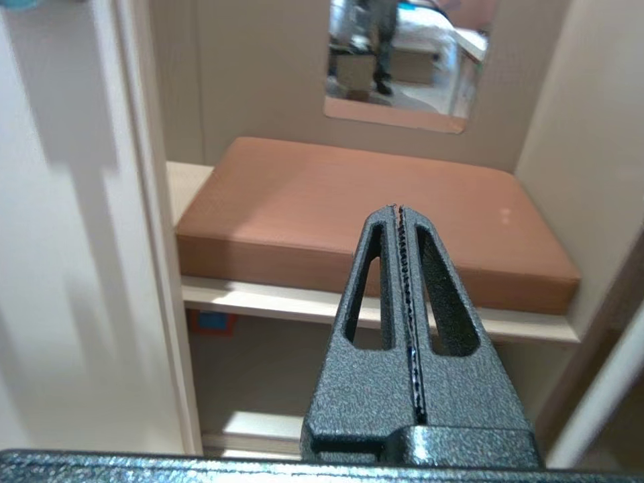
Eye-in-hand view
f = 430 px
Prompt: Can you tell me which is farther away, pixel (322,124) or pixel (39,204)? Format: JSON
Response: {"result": "pixel (322,124)"}

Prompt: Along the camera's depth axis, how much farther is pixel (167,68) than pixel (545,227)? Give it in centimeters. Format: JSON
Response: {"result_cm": 17.7}

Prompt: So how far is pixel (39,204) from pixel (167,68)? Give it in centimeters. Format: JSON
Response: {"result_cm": 57.3}

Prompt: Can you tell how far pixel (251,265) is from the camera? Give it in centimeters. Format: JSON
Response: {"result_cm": 69.6}

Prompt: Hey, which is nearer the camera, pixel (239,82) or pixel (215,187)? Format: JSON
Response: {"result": "pixel (215,187)"}

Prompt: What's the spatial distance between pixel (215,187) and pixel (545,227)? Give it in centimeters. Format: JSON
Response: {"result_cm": 61.7}

